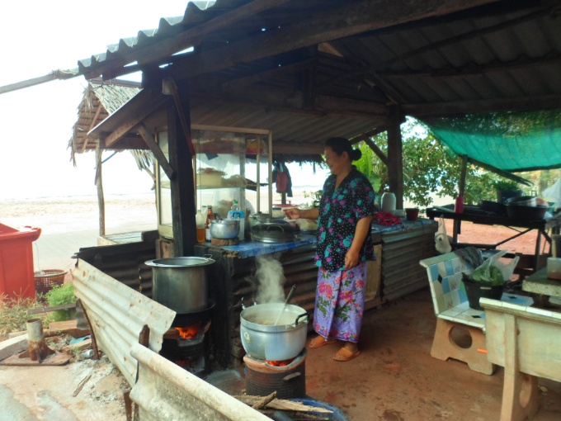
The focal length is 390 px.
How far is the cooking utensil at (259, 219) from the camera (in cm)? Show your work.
Opposite edges: (247, 222), (270, 216)
Physical size ~ 29.4 cm
Size in the image = sqrt((270 - 247)**2 + (222 - 216)**2) = 24 px
Distance = focal length * physical size / size in the image = 390 * 29.4 / 24 = 477.8 cm
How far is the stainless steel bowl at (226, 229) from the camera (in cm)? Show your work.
Opposite edges: (209, 229), (239, 229)
Physical size ~ 31.9 cm
Size in the image = 239 - 209 = 30 px
Distance = focal length * physical size / size in the image = 390 * 31.9 / 30 = 414.7 cm
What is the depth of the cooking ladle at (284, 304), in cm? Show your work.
Opposite edges: (295, 284), (274, 325)
Physical size ~ 35.6 cm
Size in the image = sqrt((295 - 274)**2 + (325 - 284)**2) = 46 px
Distance = focal length * physical size / size in the image = 390 * 35.6 / 46 = 301.8 cm
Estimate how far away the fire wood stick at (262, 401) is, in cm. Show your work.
Opposite edges: (255, 409), (275, 391)
Physical size ~ 15.7 cm
Size in the image = sqrt((275 - 255)**2 + (409 - 391)**2) = 27 px
Distance = focal length * physical size / size in the image = 390 * 15.7 / 27 = 226.8 cm
